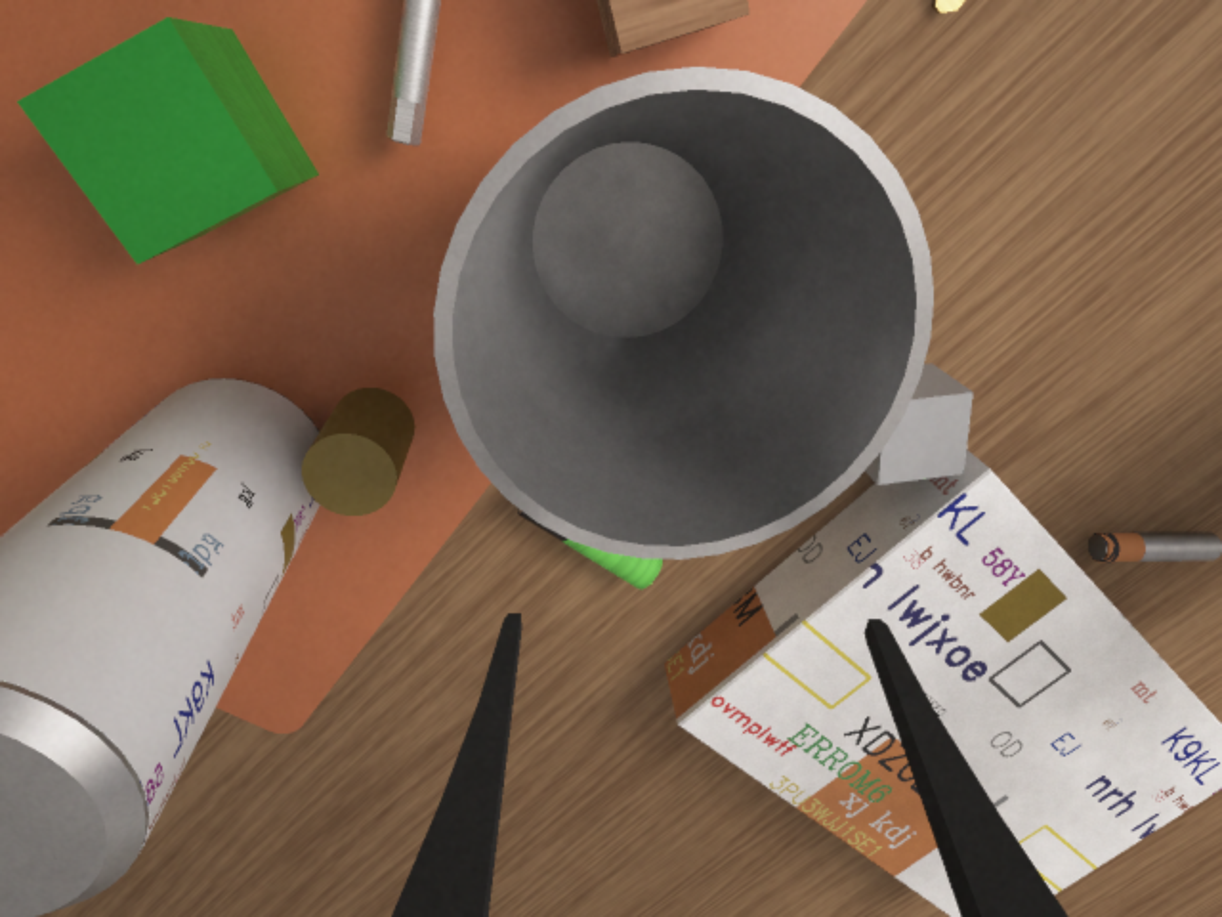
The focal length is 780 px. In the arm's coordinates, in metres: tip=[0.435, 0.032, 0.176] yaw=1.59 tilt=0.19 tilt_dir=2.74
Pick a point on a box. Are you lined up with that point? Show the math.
Box: at (984, 663)
Spot straight below the gripper: (626, 394)
Gap right in the image ≈ 0.120 m
Gap up in the image ≈ -0.085 m
Image right, in the arm's axes = (cos(yaw), sin(yaw)) = (cos(1.59), sin(1.59)) = (-0.019, 1.000)
Image up, in the arm's axes = (-sin(yaw), cos(yaw)) = (-1.000, -0.019)
Move = gap right · image right + gap up · image up = 0.120 · (-0.019, 1.000) + (-0.085) · (-1.000, -0.019) = (0.083, 0.122) m
Goal = tip + move = (0.435, 0.032) + (0.083, 0.122) = (0.518, 0.154) m
Distance to move = √(0.083² + 0.122²) = 0.148 m
Lined up (within 0.02 m)? 0.148 ≥ 0.02, so no
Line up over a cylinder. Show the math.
Cylinder: at (359, 453)
Spot straight below the gripper: (626, 394)
Gap right in the image ≈ -0.074 m
Gap up in the image ≈ -0.002 m
Image right, in the arm's axes = (cos(yaw), sin(yaw)) = (cos(1.59), sin(1.59)) = (-0.019, 1.000)
Image up, in the arm's axes = (-sin(yaw), cos(yaw)) = (-1.000, -0.019)
Move = gap right · image right + gap up · image up = -0.074 · (-0.019, 1.000) + (-0.002) · (-1.000, -0.019) = (0.003, -0.074) m
Goal = tip + move = (0.435, 0.032) + (0.003, -0.074) = (0.438, -0.042) m
Distance to move = √(0.003² + (-0.074)²) = 0.074 m
Lined up before moving (within 0.02 m)? 0.074 ≥ 0.02, so no
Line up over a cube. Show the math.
Cube: at (928, 432)
Spot straight below the gripper: (626, 394)
Gap right in the image ≈ 0.087 m
Gap up in the image ≈ -0.003 m
Image right, in the arm's axes = (cos(yaw), sin(yaw)) = (cos(1.59), sin(1.59)) = (-0.019, 1.000)
Image up, in the arm's axes = (-sin(yaw), cos(yaw)) = (-1.000, -0.019)
Move = gap right · image right + gap up · image up = 0.087 · (-0.019, 1.000) + (-0.003) · (-1.000, -0.019) = (0.001, 0.087) m
Goal = tip + move = (0.435, 0.032) + (0.001, 0.087) = (0.436, 0.119) m
Distance to move = √(0.001² + 0.087²) = 0.087 m
Lined up before moving (within 0.02 m)? 0.087 ≥ 0.02, so no
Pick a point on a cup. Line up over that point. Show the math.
Cup: at (684, 314)
Spot straight below the gripper: (626, 394)
Gap right in the image ≈ 0.016 m
Gap up in the image ≈ 0.028 m
Image right, in the arm's axes = (cos(yaw), sin(yaw)) = (cos(1.59), sin(1.59)) = (-0.019, 1.000)
Image up, in the arm's axes = (-sin(yaw), cos(yaw)) = (-1.000, -0.019)
Move = gap right · image right + gap up · image up = 0.016 · (-0.019, 1.000) + 0.028 · (-1.000, -0.019) = (-0.028, 0.015) m
Goal = tip + move = (0.435, 0.032) + (-0.028, 0.015) = (0.407, 0.047) m
Distance to move = √((-0.028)² + 0.015²) = 0.032 m
Lined up before moving (within 0.02 m)? 0.032 ≥ 0.02, so no
